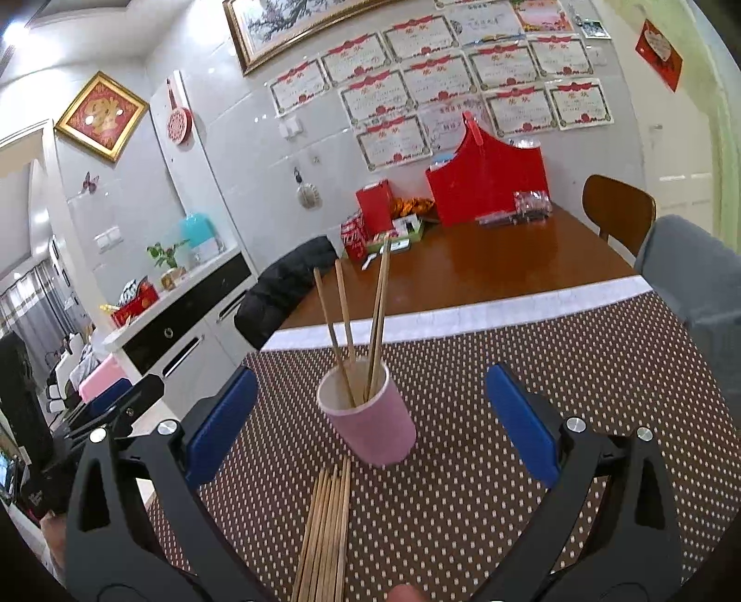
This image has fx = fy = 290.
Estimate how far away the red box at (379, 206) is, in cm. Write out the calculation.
Physical size ≈ 12.2 cm
Edges: (361, 213), (392, 203)
Size in pixels = √((392 − 361)² + (213 − 203)²) = 33 px
Distance = focal length × physical size / size in pixels = 290 × 12.2 / 33 = 107.2 cm
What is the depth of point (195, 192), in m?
1.353
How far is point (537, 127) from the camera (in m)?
0.828
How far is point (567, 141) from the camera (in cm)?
81.2
